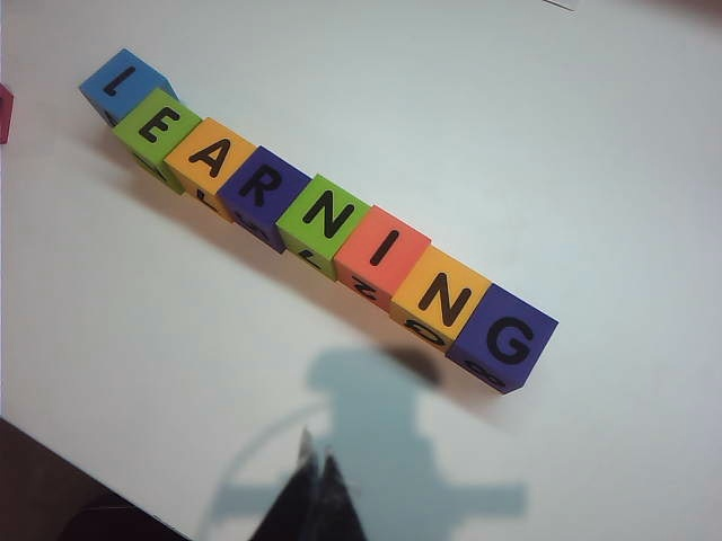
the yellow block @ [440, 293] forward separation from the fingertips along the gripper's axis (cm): 22.8
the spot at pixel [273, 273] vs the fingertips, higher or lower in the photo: higher
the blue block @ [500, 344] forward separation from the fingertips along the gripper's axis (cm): 20.0
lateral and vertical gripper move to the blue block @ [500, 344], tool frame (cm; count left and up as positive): -9.2, -13.6
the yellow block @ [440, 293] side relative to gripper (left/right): right
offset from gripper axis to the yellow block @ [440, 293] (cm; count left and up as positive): -5.4, -11.5
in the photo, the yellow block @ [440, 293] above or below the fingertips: above
